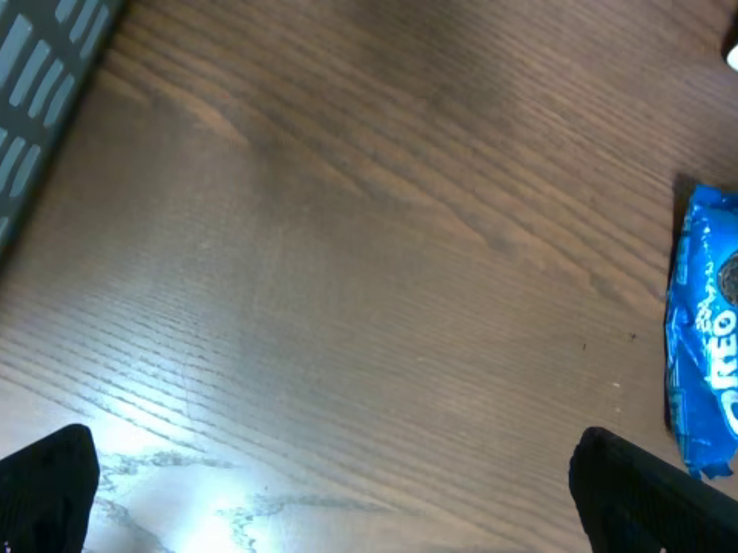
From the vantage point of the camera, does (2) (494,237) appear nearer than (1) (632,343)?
Yes

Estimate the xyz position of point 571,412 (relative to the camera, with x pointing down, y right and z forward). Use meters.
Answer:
(0.094, 0.138, 0.354)

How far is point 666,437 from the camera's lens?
0.377 metres

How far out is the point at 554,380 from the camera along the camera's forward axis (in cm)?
34.9

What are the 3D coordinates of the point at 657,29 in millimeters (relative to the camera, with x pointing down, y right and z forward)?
(-169, 196, 355)

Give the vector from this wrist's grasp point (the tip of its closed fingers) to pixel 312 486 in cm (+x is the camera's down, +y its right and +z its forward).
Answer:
(9.7, -2.7, 21.4)

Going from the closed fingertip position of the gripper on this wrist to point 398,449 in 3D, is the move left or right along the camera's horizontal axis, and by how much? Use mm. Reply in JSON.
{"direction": "right", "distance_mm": 27}

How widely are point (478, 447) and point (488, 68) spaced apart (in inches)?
9.72

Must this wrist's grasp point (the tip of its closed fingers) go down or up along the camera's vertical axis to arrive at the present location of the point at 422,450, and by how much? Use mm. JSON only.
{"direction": "down", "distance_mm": 79}

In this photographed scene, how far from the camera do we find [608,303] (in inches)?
14.05

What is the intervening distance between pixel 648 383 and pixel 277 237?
0.282 meters

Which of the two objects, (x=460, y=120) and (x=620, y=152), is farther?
(x=620, y=152)

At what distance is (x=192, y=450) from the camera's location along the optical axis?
287 millimetres

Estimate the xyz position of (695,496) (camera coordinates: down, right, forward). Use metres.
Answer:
(0.030, 0.044, 0.071)

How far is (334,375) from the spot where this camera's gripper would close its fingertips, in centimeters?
21.5

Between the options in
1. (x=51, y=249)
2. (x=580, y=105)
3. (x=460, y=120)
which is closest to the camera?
(x=51, y=249)

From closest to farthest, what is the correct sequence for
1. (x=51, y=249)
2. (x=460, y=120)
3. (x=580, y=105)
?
(x=51, y=249) → (x=460, y=120) → (x=580, y=105)

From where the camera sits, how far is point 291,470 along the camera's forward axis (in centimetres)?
30.4

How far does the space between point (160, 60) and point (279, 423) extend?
0.222 metres

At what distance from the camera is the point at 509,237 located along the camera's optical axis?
0.334 m

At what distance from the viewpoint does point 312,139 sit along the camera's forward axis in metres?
0.296

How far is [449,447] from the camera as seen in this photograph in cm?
33.1

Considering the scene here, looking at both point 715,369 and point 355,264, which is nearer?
point 355,264

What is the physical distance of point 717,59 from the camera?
1.209ft

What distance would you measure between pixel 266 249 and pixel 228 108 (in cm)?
8.4

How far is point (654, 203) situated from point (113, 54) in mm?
361

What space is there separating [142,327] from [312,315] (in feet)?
0.325
